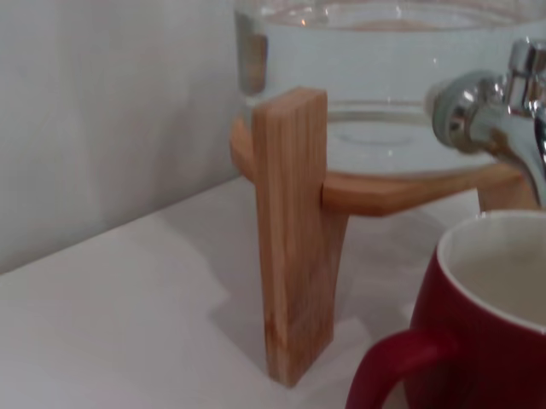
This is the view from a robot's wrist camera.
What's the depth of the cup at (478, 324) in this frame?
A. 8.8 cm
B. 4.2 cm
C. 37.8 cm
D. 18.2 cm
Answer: D.
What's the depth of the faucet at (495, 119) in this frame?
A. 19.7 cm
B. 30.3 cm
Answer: A.
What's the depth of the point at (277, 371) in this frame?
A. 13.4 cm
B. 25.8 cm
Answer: B.
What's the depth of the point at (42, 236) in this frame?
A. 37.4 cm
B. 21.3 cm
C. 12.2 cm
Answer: A.
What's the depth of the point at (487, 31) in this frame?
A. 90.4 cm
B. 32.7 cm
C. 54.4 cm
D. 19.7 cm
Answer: D.
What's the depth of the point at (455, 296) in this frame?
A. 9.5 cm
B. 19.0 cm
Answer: B.
